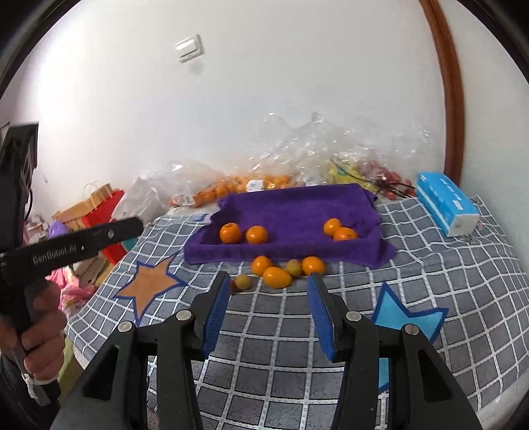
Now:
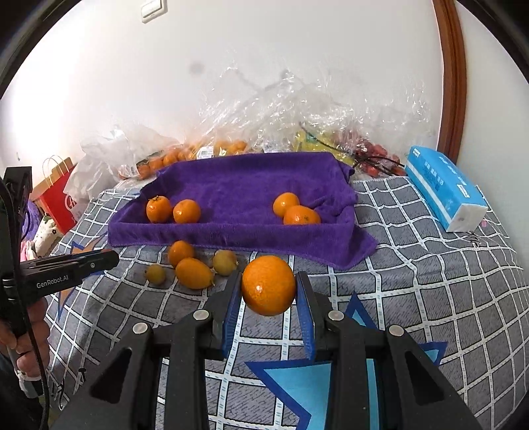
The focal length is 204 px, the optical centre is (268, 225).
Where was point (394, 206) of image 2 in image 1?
[408, 222]
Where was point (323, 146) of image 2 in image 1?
[352, 178]
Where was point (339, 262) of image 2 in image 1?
[372, 263]
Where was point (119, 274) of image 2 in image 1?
[204, 284]
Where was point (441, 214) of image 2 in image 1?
[442, 224]
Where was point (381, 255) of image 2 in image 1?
[400, 257]
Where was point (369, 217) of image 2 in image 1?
[390, 232]
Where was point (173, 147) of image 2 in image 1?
[222, 179]
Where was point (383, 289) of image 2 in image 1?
[402, 277]
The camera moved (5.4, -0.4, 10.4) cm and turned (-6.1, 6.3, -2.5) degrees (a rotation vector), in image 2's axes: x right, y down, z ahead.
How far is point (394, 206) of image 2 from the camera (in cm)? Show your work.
Same point in image 1: (408, 222)
Lens distortion: too large to triangulate
Estimated depth ≈ 26.3 cm
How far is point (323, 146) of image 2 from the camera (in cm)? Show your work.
Same point in image 1: (352, 178)
Lens distortion: too large to triangulate
Estimated depth ≈ 37.0 cm
